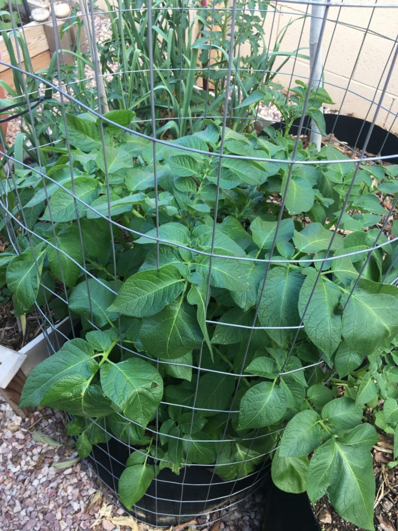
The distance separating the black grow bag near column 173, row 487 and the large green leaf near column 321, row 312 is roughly 48.0 cm.
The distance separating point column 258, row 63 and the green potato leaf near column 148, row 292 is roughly 88.1 cm.
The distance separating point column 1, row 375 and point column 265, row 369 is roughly 51.4 cm.
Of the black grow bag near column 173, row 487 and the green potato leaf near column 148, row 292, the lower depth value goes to the green potato leaf.
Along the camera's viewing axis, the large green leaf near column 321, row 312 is 86.6 cm out.
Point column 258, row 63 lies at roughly 155.7 cm from the camera.
